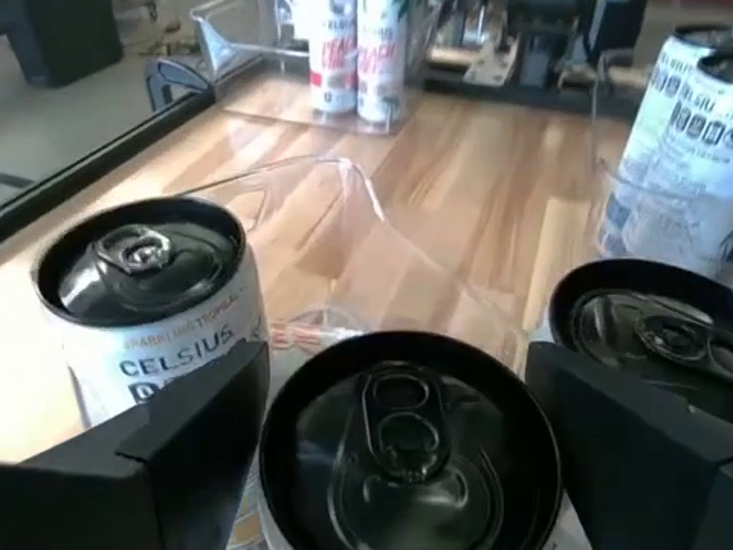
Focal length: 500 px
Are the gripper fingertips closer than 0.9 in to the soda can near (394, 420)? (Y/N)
Y.
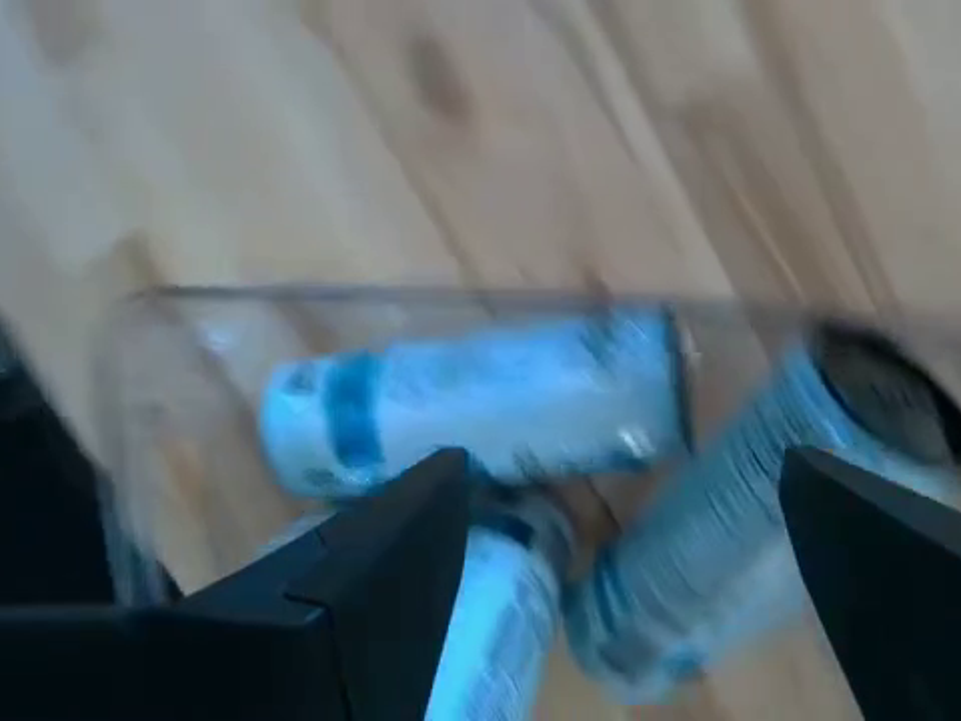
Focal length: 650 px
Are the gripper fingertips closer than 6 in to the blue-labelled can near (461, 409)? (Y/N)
Y.
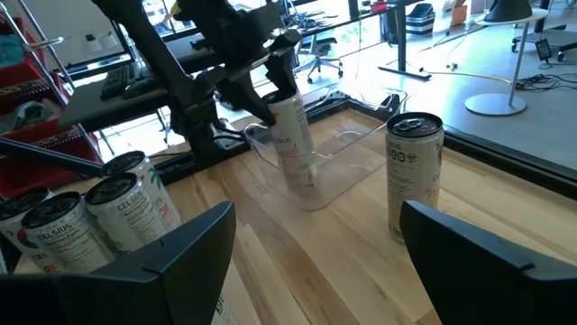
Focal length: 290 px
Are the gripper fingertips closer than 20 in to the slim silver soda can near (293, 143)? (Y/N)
Y.
